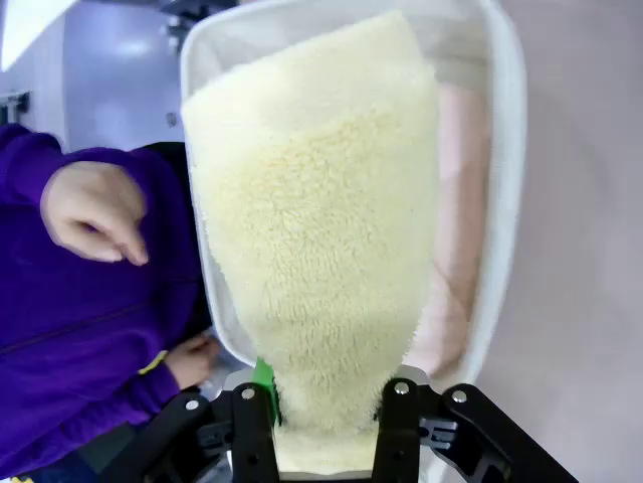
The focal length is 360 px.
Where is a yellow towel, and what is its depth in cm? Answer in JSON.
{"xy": [311, 141], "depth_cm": 7.9}
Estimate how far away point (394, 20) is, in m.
0.076
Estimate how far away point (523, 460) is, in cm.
6.9
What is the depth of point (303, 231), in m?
0.088
